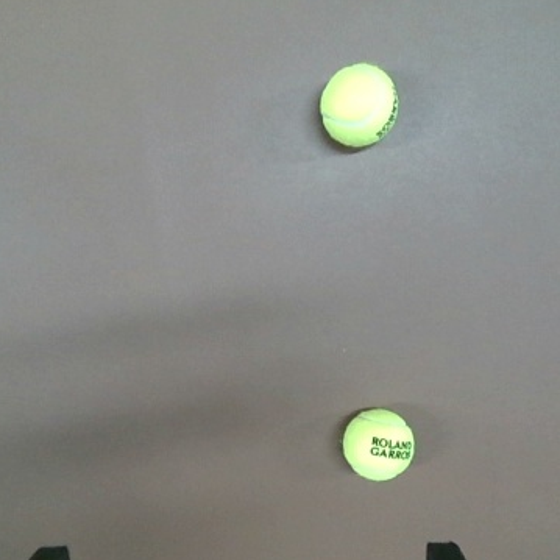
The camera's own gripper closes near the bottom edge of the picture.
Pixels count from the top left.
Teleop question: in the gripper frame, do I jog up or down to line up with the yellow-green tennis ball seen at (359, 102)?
Go up.

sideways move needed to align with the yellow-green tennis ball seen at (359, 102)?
7 cm to the right, approximately.

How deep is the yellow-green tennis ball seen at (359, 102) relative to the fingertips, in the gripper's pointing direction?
About 36 cm along the axis.

